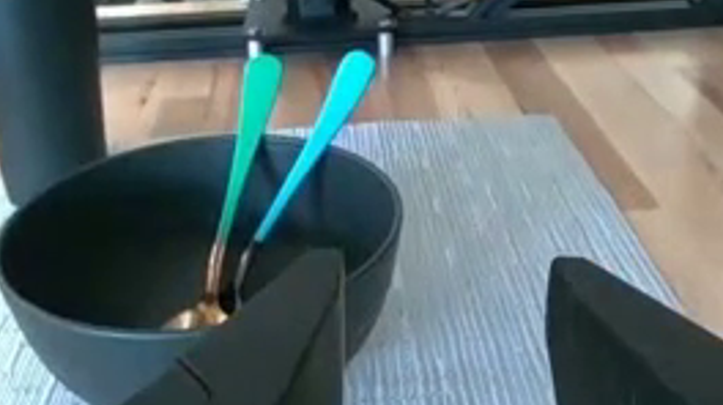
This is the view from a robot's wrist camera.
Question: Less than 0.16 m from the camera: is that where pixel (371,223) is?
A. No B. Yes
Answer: A.

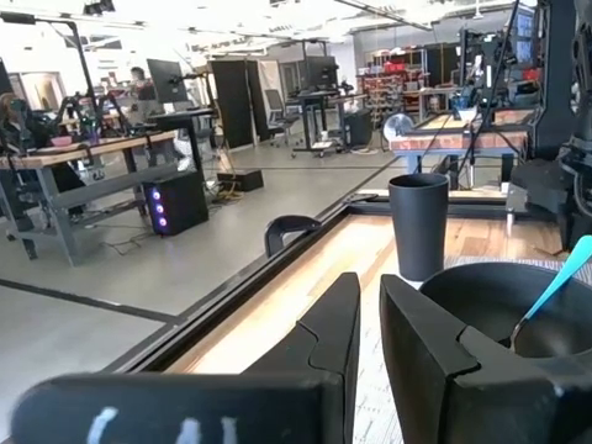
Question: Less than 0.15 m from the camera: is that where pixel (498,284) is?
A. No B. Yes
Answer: A.

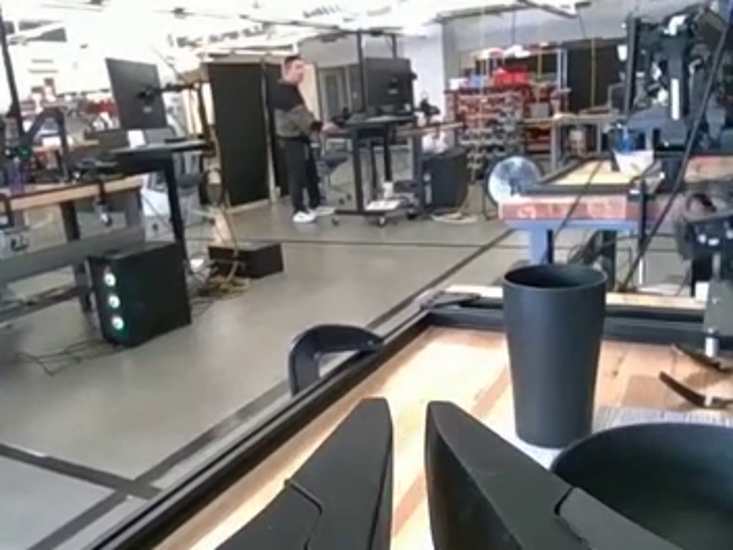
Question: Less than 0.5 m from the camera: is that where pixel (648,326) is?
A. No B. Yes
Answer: A.

